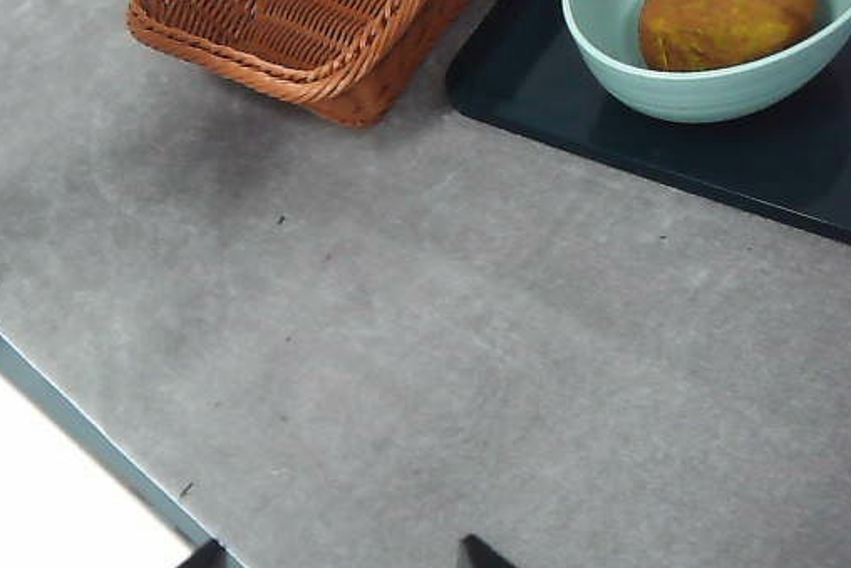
Operator: Is the bowl at pixel [602, 10] more or less of a hazard to an arm working on the right side of the view than to one on the left?
Robot: more
Operator: Which way should the gripper drift, left or right, to steer clear of the bowl at pixel [602, 10]?
Robot: left
Operator: With the camera turning leftward, would whatever is at the centre of the current view leave the shot earlier or later than the dark rectangular tray at pixel [784, 165]?
Robot: later
